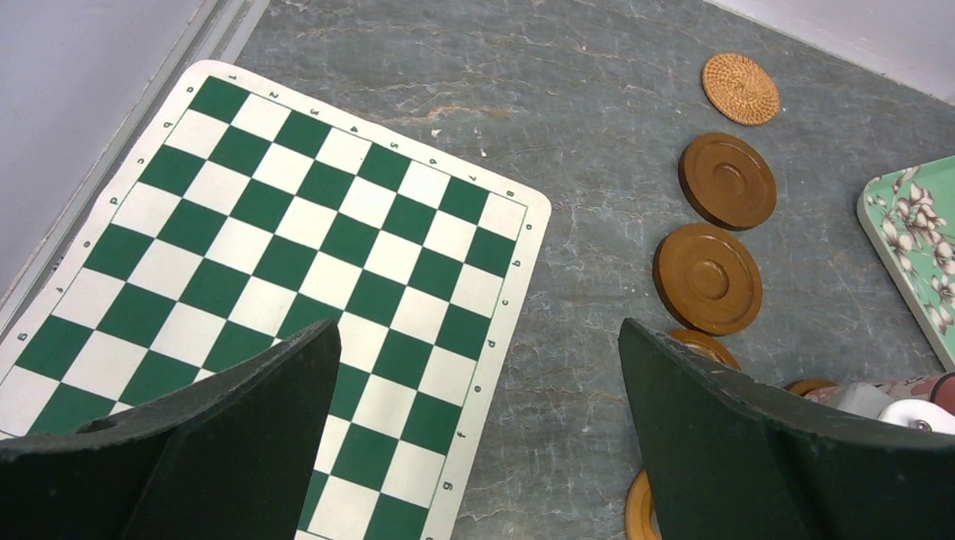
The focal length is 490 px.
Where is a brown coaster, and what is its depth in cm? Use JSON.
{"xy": [728, 182], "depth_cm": 50.2}
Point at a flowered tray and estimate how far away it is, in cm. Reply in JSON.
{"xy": [907, 201], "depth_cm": 56.0}
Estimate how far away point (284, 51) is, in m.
0.44
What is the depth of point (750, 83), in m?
0.56
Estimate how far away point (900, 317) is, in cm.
50.6
